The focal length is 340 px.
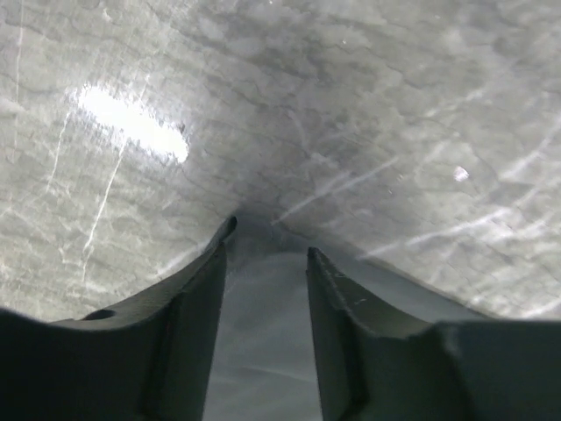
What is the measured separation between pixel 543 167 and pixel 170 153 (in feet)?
0.572

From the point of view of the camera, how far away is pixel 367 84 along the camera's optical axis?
13.8 cm

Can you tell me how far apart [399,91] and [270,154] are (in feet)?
0.194

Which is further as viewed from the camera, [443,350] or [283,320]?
[283,320]

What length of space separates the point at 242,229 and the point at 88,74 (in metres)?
0.089

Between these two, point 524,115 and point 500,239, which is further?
point 500,239

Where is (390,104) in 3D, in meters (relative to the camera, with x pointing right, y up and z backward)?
(0.046, 0.045, -0.143)

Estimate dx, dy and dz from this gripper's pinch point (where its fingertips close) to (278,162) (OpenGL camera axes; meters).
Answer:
(0.006, 0.040, -0.001)

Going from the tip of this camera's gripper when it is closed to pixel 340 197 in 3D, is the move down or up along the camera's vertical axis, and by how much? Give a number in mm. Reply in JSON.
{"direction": "up", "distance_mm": 25}

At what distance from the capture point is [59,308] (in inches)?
6.99

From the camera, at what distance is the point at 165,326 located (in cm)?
7.3

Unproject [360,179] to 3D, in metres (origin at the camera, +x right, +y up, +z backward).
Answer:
(0.037, 0.015, -0.158)

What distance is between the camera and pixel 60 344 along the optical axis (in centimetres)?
4.3

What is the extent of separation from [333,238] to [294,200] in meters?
0.029

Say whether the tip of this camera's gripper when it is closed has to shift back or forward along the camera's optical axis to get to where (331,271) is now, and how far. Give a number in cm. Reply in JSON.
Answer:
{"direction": "back", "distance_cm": 3.7}

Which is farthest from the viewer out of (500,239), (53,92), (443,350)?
(500,239)

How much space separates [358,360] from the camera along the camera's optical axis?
5.4 cm

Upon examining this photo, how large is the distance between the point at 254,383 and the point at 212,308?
0.414 ft

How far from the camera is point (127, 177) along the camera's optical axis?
14.8 cm

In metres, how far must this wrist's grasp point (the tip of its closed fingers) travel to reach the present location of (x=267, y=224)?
0.020

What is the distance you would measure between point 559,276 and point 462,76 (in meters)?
0.142

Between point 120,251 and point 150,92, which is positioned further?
point 120,251

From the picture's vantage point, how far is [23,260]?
0.533 feet

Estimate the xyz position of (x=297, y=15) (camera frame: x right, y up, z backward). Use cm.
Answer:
(0.7, 7.2, -12.4)

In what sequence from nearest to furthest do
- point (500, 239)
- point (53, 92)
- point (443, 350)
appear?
point (443, 350) < point (53, 92) < point (500, 239)

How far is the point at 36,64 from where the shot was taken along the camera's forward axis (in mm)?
124

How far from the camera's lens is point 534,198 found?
171 mm
